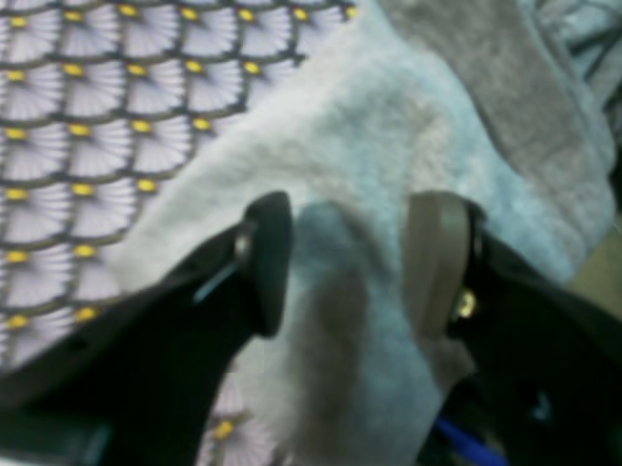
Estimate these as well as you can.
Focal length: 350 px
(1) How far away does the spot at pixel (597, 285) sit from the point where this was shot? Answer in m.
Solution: about 0.820 m
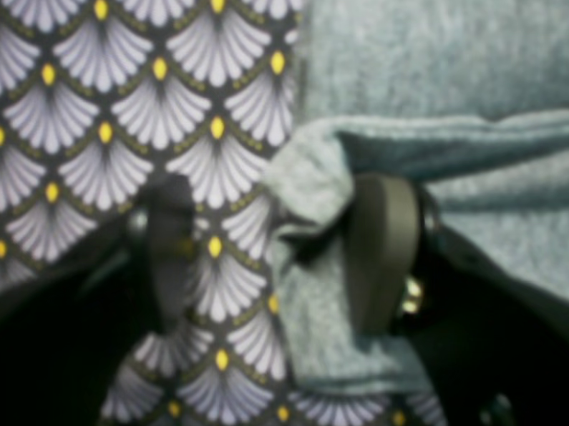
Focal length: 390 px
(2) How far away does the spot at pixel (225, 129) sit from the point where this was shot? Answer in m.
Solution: about 0.127 m
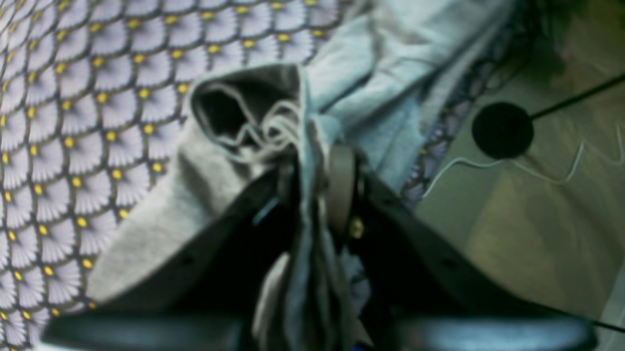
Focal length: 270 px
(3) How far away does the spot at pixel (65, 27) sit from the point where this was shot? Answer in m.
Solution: about 0.197 m
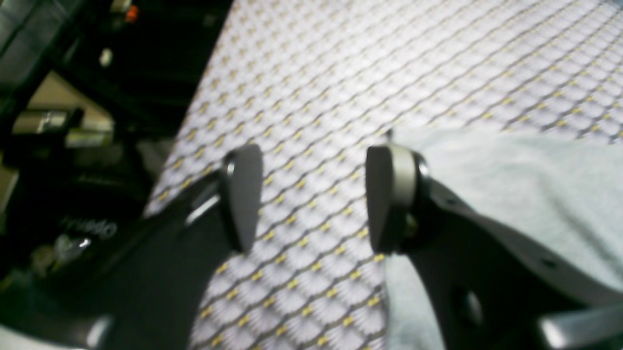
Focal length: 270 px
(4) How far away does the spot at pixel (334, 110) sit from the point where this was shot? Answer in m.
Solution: about 0.326 m
